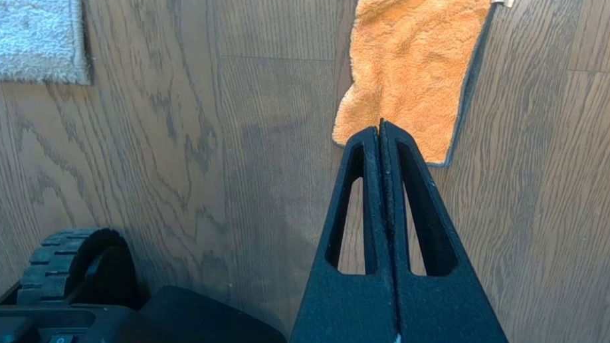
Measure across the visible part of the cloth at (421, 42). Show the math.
True size ~ 12.9 cm
Edges: (352, 28), (474, 54)
Apparent size = sqrt((474 - 352)**2 + (54 - 28)**2) = 125 px
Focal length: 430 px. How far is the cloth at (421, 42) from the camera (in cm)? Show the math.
Distance from the camera = focal length * true size / apparent size = 430 * 12.9 / 125 = 44.4 cm
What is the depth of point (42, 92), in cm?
48.6
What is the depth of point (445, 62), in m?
0.45
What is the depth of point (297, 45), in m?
0.46
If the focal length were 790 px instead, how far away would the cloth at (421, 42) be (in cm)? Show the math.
Distance from the camera = focal length * true size / apparent size = 790 * 12.9 / 125 = 81.5 cm
